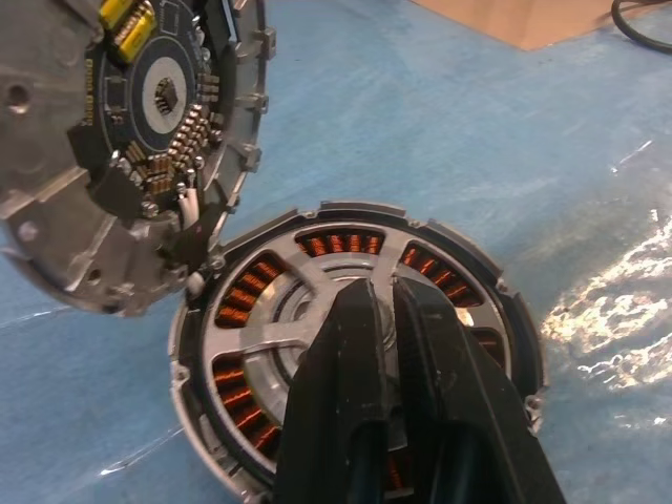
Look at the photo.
distance from the spot at x=217, y=103 to the hinged lid located at x=126, y=138 is roughly 3.4 centimeters
Looking through the camera, the spot at x=614, y=452 is about 12.4 centimeters away.
By my estimate, the motor housing located at x=308, y=275 is 11.4 centimeters from the camera.
The distance from the camera to the spot at x=217, y=103 exceeds that to the hinged lid located at x=126, y=138 by 2.8 centimeters.
In this image, the depth of the spot at x=571, y=226 is roughly 19.3 centimeters.
